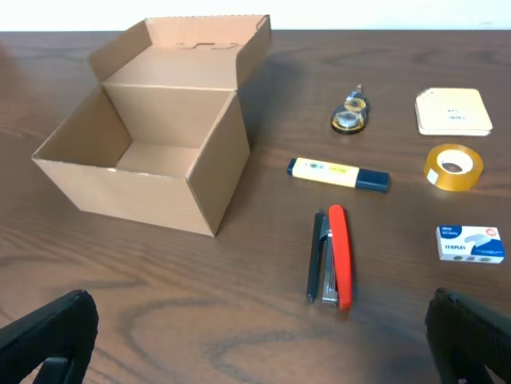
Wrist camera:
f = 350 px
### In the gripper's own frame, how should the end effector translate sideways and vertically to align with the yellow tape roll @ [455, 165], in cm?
The alignment correction needed for the yellow tape roll @ [455, 165] in the gripper's frame is 21.5cm right and 6.0cm down.

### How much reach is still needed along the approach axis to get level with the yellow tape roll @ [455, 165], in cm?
28.2cm or so.

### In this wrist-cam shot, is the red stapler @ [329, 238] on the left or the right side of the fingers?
That's right.

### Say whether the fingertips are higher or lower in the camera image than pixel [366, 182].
The fingertips are lower in the camera image.

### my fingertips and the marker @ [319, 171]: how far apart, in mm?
The gap is 322mm.

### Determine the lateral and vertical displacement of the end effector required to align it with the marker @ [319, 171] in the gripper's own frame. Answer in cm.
In the gripper's frame, pointing the fingers straight at the marker @ [319, 171] calls for a shift of 7.2cm right and 7.6cm down.

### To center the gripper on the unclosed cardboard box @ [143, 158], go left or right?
I'm going with left.

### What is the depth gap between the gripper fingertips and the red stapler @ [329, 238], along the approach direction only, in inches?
Around 8.7in forward.

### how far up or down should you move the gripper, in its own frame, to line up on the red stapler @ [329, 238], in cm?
The TCP, moving up or down in the gripper's own frame to center on the red stapler @ [329, 238], needs to go 11.4cm down.

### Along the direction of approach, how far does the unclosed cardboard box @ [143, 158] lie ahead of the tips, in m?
That'd be 0.389m.

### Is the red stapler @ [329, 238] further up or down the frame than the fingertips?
The red stapler @ [329, 238] is further up in the frame.

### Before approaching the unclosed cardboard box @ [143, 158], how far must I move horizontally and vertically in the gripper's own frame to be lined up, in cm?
It's 16.3cm left and 9.0cm down in the gripper's frame.

